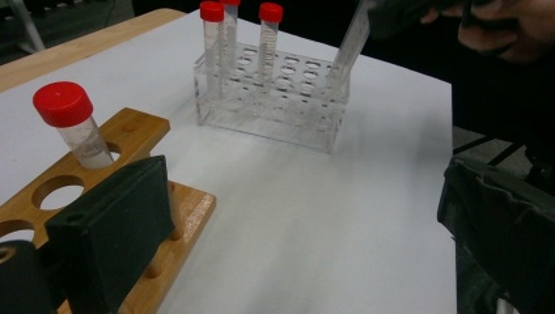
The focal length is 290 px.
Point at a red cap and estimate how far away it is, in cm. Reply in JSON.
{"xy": [60, 100], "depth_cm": 12.6}
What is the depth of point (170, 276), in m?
0.193
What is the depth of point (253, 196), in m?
0.264
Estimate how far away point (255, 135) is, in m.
0.324
